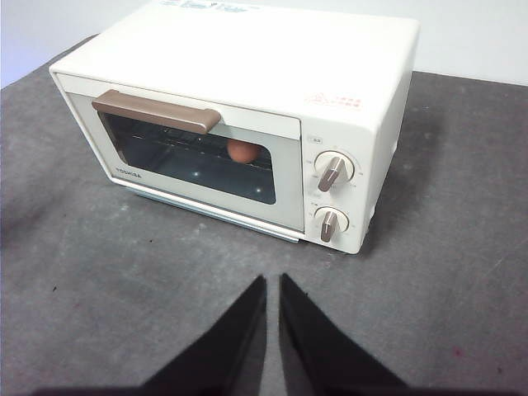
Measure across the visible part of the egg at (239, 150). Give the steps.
Real span: about 3.6 cm
Edges: (227, 148), (257, 155)
Span in the image = sqrt((257 - 227)^2 + (155 - 148)^2) = 31 px
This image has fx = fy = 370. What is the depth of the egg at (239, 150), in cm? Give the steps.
Depth = focal length * real span / span in the image = 370 * 3.6 / 31 = 43.0 cm
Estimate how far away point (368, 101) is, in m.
0.311
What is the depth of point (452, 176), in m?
0.521
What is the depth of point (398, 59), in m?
0.355
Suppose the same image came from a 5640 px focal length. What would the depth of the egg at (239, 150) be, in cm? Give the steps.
Depth = focal length * real span / span in the image = 5640 * 3.6 / 31 = 655.0 cm
